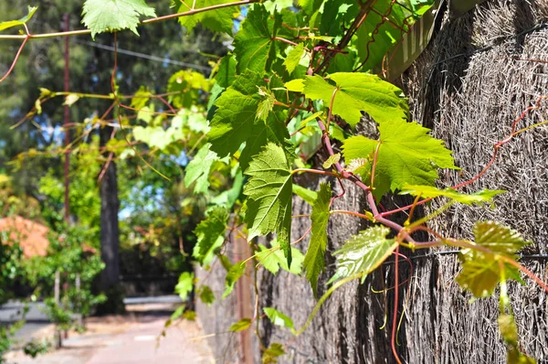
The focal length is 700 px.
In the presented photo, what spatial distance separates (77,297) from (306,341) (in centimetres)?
1519

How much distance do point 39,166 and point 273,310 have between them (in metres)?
30.8

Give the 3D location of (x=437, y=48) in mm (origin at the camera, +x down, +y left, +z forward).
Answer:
(-284, -351, 1505)

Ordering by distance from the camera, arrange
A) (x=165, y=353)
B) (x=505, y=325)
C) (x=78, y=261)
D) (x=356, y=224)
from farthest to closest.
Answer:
(x=78, y=261) → (x=165, y=353) → (x=356, y=224) → (x=505, y=325)

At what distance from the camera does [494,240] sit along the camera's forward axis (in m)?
0.76

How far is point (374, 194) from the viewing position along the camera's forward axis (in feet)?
4.53

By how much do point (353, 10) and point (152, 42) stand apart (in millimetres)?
23075

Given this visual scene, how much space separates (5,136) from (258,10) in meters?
28.2

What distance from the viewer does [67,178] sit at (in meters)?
20.6

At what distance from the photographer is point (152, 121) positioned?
4.40 meters

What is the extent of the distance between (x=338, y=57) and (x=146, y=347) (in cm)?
1276

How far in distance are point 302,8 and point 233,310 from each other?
4681mm

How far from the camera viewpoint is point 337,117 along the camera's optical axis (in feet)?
6.88

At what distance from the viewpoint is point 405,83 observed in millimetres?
1758

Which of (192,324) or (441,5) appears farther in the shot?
(192,324)

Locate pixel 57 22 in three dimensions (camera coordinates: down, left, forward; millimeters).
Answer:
(-5495, 7447, 24250)

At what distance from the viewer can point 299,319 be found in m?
3.15

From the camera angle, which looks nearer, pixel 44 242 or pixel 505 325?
pixel 505 325

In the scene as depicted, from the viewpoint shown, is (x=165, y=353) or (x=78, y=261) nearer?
(x=165, y=353)

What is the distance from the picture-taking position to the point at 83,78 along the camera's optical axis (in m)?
25.1

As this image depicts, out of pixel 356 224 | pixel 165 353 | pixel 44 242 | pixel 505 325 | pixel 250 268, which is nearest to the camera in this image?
pixel 505 325

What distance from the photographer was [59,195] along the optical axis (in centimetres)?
4306

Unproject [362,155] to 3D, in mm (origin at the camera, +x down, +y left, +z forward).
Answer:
(-50, -169, 1353)
